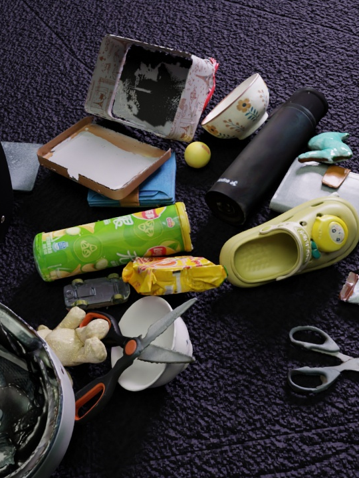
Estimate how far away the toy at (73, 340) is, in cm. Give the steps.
Edges: (36, 331), (109, 331)
Physical span across the line of sight ≈ 8.9 cm
Span in the image = 109 - 36 = 73 px
Focal length ≈ 610 px
Depth = focal length · physical span / span in the image = 610 · 8.9 / 73 = 74.4 cm
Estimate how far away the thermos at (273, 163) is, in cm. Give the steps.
Edges: (320, 92), (218, 217)
Physical span across the line of sight ≈ 24.2 cm
Span in the image = √((320 - 218)² + (217 - 92)²) = 161 px
Depth = focal length · physical span / span in the image = 610 · 24.2 / 161 = 91.7 cm
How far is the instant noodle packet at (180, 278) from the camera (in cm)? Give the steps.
Edges: (121, 277), (226, 273)
Physical span across the line of sight ≈ 13.5 cm
Span in the image = √((226 - 121)² + (277 - 273)²) = 105 px
Depth = focal length · physical span / span in the image = 610 · 13.5 / 105 = 78.4 cm
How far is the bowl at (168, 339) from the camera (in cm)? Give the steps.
Edges: (151, 296), (151, 387)
Physical span across the line of sight ≈ 11.4 cm
Span in the image = 387 - 296 = 91 px
Depth = focal length · physical span / span in the image = 610 · 11.4 / 91 = 76.4 cm
